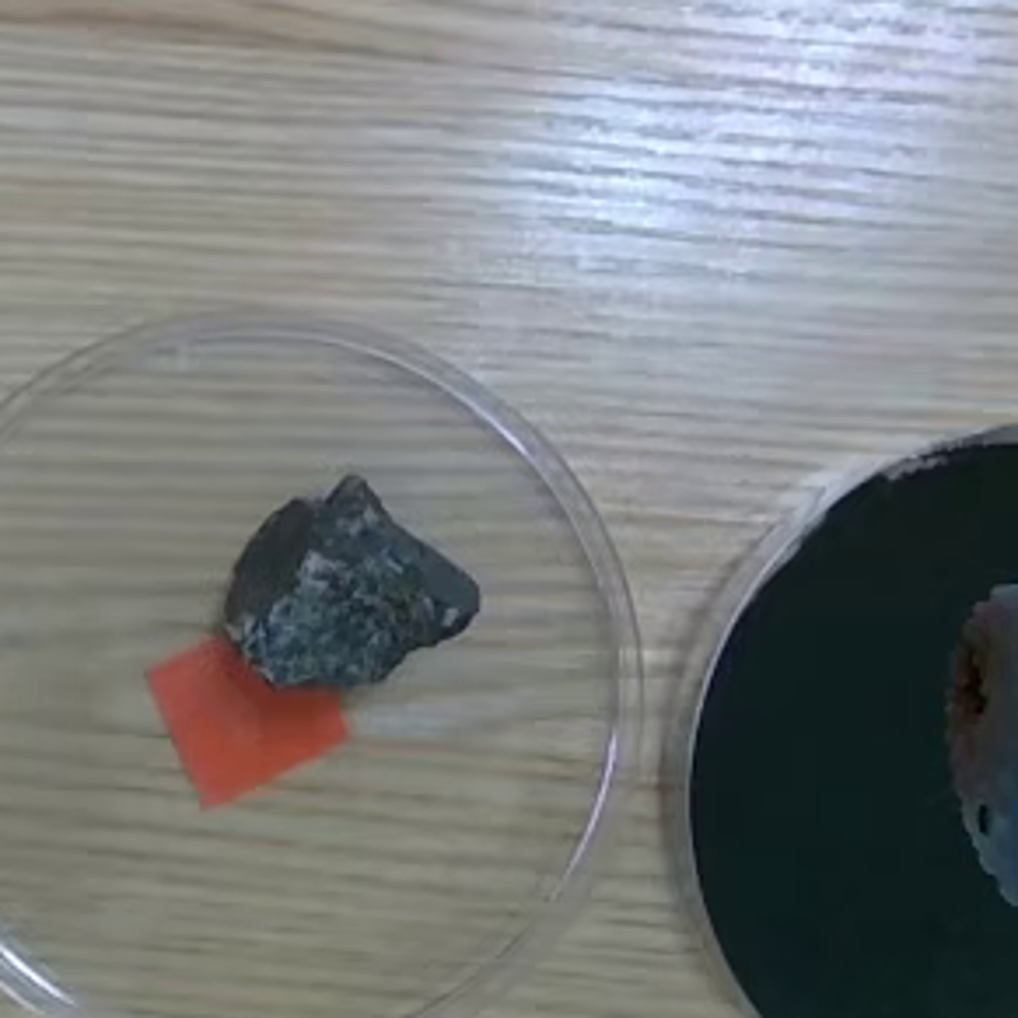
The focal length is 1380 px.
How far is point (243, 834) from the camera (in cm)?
18.1
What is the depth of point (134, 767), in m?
0.180
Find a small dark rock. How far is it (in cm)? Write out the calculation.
Pixel: (337, 589)
Edges: (263, 676), (406, 532)
Size in the image = sqrt((406 - 263)**2 + (676 - 532)**2) = 203 px
Actual size ~ 2.4 cm
Distance from the camera = focal length * actual size / size in the image = 1380 * 2.4 / 203 = 16.3 cm
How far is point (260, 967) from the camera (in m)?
0.181
